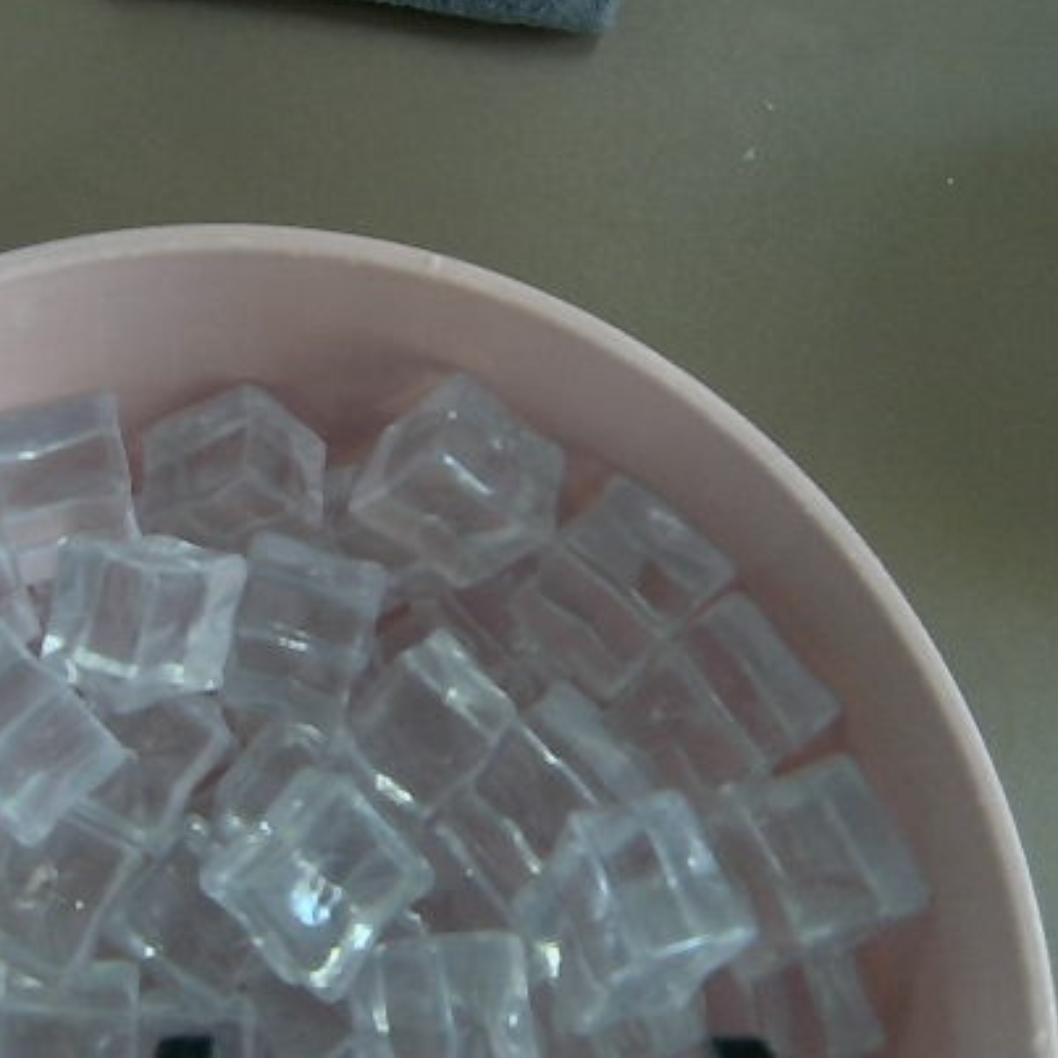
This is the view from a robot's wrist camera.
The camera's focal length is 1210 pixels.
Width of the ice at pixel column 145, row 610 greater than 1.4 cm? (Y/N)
Y
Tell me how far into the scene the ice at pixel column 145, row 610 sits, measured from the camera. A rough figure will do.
It's about 19 cm away.
